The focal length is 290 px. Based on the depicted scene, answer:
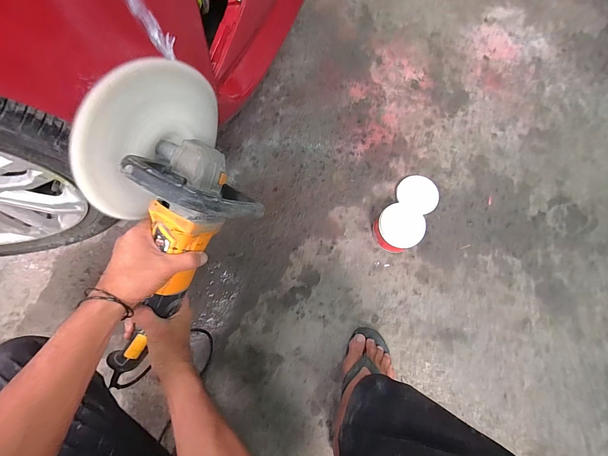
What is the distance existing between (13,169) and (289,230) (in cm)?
52.8

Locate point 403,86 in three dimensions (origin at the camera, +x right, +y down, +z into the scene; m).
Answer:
(0.304, -0.434, 0.877)

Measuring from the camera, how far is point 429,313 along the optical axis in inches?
27.20

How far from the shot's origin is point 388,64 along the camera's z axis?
901 mm

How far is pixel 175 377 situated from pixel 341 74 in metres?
0.89

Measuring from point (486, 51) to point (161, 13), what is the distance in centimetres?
101.7

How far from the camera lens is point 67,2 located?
0.28m

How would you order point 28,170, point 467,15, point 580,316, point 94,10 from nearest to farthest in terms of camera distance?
point 94,10
point 28,170
point 580,316
point 467,15

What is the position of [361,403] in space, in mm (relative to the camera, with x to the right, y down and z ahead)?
(101, 310, 503)

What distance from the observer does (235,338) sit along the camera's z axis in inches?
26.69

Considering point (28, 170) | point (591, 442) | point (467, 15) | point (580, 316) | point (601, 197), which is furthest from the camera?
point (467, 15)

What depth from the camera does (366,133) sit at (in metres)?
0.83

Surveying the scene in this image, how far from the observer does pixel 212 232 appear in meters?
0.43

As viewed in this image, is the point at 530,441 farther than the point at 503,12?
No

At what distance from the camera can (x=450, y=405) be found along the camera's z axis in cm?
62.6

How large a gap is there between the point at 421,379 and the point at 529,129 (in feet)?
2.60

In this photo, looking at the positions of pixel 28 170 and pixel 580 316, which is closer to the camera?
pixel 28 170

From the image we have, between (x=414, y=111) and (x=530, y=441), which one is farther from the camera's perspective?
(x=414, y=111)

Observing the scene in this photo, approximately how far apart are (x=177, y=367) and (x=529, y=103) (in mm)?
1157

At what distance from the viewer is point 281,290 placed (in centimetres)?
70.8

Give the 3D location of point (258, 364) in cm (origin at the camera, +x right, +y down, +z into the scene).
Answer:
(-10.7, 31.9, 66.4)

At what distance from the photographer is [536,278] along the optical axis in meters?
0.73

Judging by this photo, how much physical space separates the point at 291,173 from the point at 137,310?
51.3 cm
